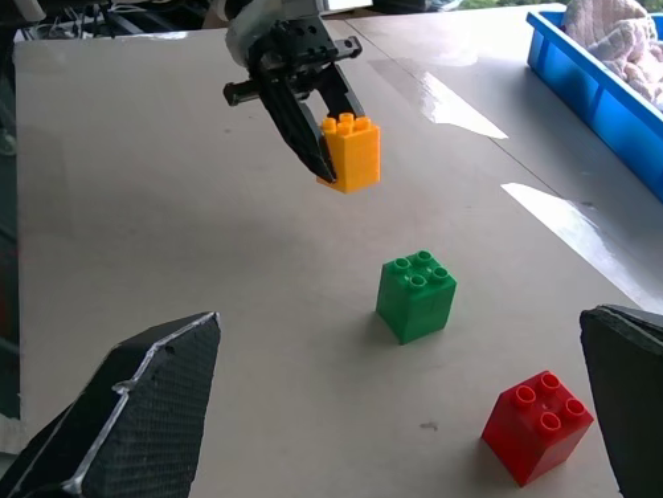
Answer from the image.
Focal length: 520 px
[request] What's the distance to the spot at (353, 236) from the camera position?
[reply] approximately 34.7 centimeters
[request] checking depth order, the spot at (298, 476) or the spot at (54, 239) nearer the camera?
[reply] the spot at (298, 476)
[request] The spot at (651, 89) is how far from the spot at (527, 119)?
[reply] approximately 11.4 centimeters
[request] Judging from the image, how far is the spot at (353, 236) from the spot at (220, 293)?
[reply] approximately 9.5 centimeters
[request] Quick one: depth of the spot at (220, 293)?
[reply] approximately 30.6 centimeters
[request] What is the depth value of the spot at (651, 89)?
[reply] approximately 47.0 centimeters
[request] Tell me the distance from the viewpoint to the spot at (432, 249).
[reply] approximately 34.0 centimeters
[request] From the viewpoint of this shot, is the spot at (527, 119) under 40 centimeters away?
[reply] no
